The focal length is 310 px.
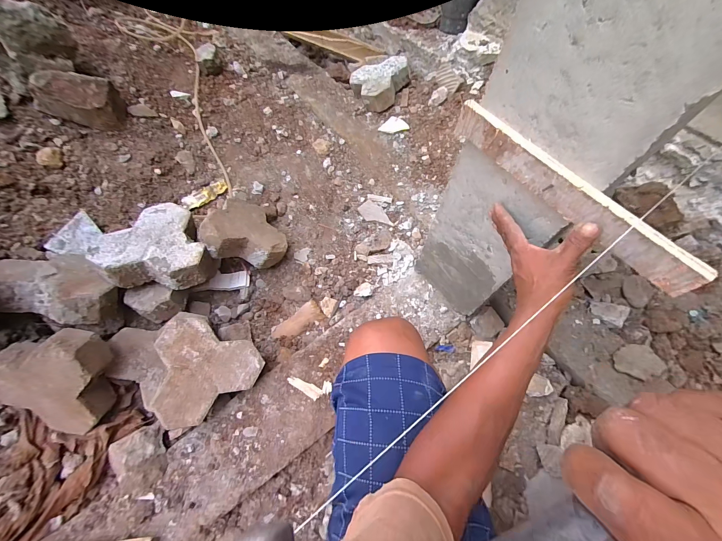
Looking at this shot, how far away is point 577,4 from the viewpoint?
26.2cm

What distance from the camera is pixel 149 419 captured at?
655 mm

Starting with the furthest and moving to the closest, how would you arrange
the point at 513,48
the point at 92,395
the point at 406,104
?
1. the point at 406,104
2. the point at 92,395
3. the point at 513,48

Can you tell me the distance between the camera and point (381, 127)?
40.14 inches

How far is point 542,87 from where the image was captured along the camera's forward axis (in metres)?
0.318

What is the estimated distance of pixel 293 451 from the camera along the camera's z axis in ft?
2.039

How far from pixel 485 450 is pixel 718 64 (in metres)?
0.364

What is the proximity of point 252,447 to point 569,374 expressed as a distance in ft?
2.281

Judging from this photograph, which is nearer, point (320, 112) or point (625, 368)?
point (625, 368)

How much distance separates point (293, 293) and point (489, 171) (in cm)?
51.8

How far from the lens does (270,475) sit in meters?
0.611

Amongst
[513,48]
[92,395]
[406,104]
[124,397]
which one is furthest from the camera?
[406,104]

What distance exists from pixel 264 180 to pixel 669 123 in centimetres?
88.2

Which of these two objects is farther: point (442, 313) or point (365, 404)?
point (442, 313)

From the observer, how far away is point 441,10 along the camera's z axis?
3.594 feet

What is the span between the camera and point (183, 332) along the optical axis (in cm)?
59.9

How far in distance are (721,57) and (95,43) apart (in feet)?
4.777

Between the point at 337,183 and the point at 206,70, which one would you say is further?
the point at 206,70

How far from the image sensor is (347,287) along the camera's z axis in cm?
78.0

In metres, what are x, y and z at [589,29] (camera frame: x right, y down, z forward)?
(0.194, -0.205, 0.264)

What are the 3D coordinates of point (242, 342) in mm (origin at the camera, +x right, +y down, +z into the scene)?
(-243, 148, 637)

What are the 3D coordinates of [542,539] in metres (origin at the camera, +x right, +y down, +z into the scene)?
(0.073, 0.108, 0.125)

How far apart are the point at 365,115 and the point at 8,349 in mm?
1072
